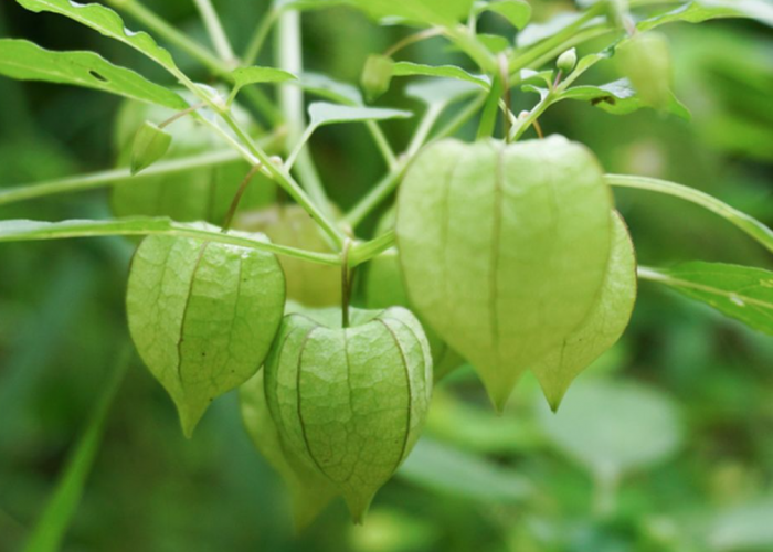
Camera-to-ripening husk located at (505, 248) range? Answer in mm. Digits only.
=> 177
From the camera's viewpoint, is the slender twig located at (239, 197) closer in than point (204, 184)?
=> Yep.
What distance separates the slender twig located at (239, 197) from the ripening husk located at (505, 248)? Answer in mm. Digits only.
=> 55
Depth-wise, point (444, 362) or point (445, 219): which comes first?
=> point (445, 219)
